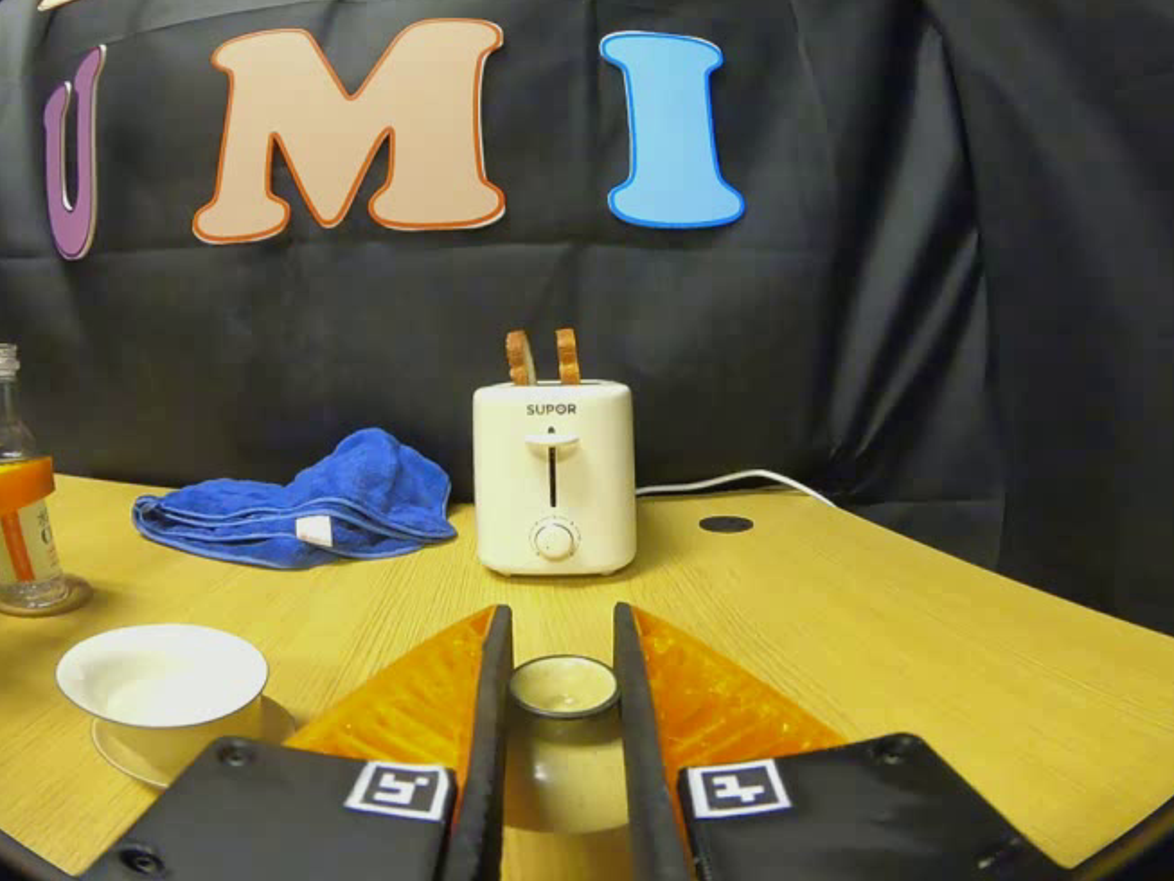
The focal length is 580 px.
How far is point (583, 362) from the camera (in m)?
0.69
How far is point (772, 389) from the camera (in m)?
0.68
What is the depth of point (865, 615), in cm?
32.4
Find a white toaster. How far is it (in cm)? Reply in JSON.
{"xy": [547, 427], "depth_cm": 44.5}
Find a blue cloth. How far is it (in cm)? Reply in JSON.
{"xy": [373, 486], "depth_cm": 58.0}
